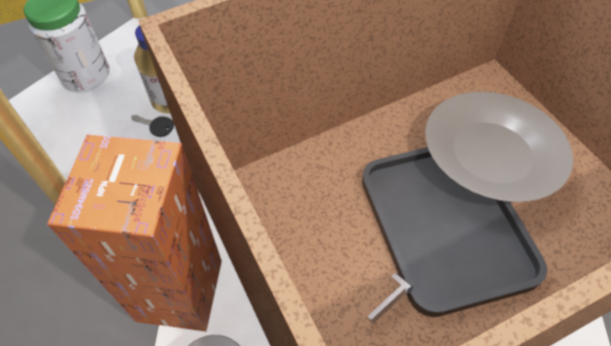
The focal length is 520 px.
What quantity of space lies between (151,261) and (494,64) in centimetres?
48.3

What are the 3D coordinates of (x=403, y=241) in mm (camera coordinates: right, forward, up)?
(94, 507, -65)

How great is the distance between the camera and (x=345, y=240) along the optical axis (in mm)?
510

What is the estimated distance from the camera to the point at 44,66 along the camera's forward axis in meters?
0.649

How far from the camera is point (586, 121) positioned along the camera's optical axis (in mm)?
554

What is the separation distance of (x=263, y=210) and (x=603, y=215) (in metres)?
0.332

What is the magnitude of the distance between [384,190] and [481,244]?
104 millimetres

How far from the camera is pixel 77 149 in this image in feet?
1.861

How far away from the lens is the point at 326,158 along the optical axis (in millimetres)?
562

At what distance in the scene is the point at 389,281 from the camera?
488 millimetres

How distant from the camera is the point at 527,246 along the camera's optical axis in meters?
0.495

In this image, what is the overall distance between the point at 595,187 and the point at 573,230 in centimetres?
6.0

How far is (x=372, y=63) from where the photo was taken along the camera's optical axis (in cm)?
52.6

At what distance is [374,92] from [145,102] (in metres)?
0.268

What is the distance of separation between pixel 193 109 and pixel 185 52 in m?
0.096

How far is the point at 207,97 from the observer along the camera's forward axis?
0.447 m

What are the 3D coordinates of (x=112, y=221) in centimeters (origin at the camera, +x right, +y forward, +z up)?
(-11.6, 30.5, -2.9)

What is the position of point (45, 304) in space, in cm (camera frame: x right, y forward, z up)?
(-24.6, 48.1, -12.5)
